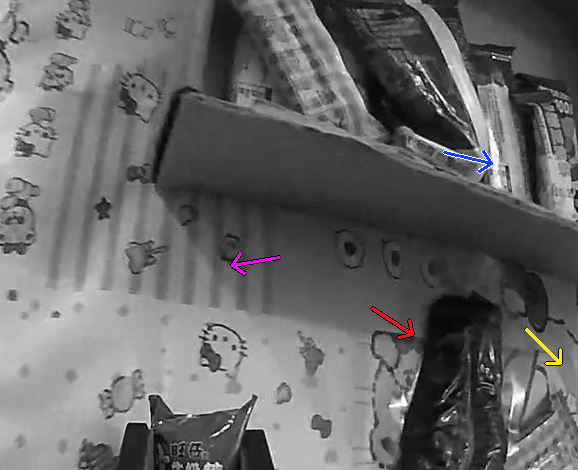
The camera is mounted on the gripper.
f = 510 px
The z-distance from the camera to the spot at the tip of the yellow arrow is 235 mm.
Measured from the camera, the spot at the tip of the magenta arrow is 187 mm away.
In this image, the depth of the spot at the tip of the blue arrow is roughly 230 mm.
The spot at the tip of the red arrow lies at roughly 208 mm from the camera.
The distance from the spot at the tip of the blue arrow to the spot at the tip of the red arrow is 91 mm.
